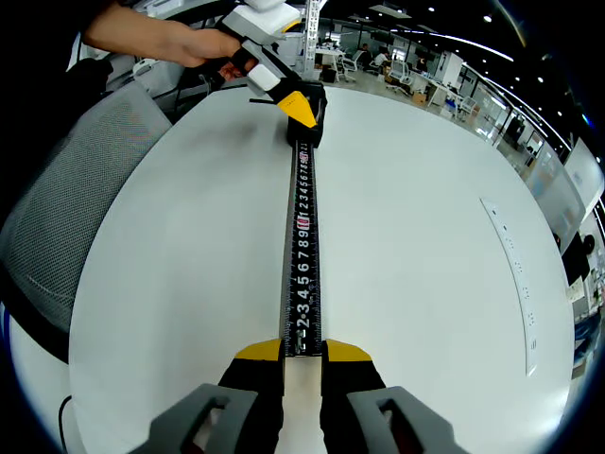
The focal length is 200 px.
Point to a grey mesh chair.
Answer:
(66, 218)

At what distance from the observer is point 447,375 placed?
0.364 feet

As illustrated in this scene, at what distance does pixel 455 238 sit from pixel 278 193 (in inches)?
8.01

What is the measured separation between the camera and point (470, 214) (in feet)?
0.668

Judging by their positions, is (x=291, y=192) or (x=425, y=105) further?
(x=425, y=105)

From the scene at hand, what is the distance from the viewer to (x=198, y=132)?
0.872ft

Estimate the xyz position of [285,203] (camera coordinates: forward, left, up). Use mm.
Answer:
(189, 17, 36)

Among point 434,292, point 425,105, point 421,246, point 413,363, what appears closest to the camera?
point 413,363

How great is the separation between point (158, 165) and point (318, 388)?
1.078 feet

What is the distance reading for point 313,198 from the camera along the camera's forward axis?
0.182 meters

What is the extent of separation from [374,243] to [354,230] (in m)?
0.023

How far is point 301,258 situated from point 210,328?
0.088 m

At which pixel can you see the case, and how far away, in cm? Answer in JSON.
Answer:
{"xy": [307, 133], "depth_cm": 22.7}

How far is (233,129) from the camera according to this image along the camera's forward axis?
263 mm

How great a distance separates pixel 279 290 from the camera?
0.484 feet

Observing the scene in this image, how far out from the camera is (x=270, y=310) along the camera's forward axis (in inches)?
5.49

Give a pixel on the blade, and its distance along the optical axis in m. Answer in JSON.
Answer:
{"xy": [304, 256], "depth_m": 0.146}

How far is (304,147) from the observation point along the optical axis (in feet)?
0.741

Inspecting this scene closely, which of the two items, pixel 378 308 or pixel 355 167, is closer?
pixel 378 308

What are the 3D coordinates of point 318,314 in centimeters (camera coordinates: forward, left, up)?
(12.2, -0.9, -4.7)
